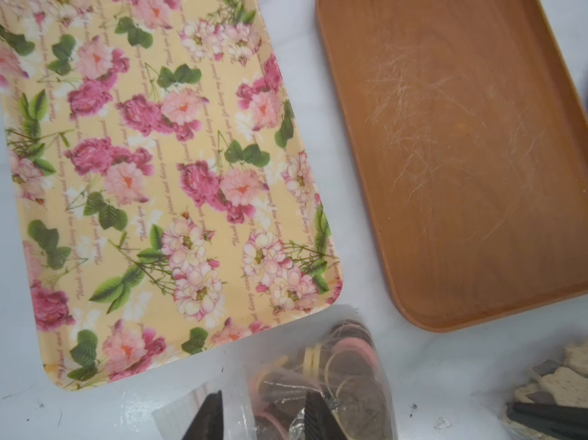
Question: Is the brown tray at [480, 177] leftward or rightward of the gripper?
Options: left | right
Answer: right

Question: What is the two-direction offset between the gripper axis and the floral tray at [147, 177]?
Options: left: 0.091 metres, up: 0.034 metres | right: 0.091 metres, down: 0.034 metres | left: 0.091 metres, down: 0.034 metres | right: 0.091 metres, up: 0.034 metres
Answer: left: 0.091 metres, up: 0.034 metres

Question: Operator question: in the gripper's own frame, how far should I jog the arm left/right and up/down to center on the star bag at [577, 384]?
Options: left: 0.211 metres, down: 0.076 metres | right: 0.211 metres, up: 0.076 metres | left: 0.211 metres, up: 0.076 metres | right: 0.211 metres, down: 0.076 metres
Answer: right: 0.211 metres, down: 0.076 metres

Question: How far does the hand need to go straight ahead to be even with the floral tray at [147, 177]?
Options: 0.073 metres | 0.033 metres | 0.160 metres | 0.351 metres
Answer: 0.160 metres

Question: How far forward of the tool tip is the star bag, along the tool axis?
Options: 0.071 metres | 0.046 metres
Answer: 0.071 metres

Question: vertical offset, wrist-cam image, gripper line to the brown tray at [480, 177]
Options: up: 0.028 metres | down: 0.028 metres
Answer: up: 0.028 metres

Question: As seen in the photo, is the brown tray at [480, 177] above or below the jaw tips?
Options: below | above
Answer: above

